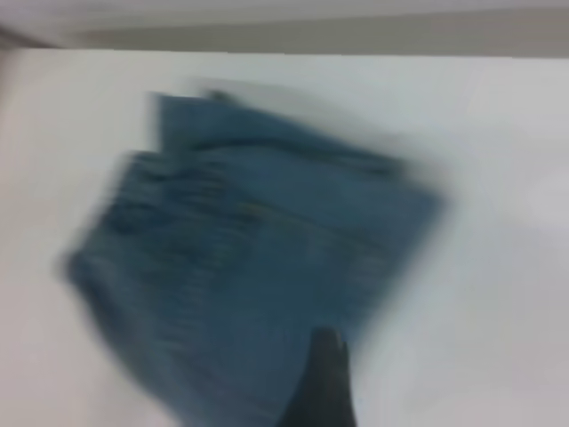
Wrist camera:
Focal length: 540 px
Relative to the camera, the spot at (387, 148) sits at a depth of 38.9 cm.
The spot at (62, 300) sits 56.6 cm from the camera.
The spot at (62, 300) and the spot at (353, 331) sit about 33.7 cm from each other.
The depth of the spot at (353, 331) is 37.3 cm.
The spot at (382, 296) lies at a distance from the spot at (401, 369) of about 4.9 cm.
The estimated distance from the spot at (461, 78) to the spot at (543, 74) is 5.1 cm.
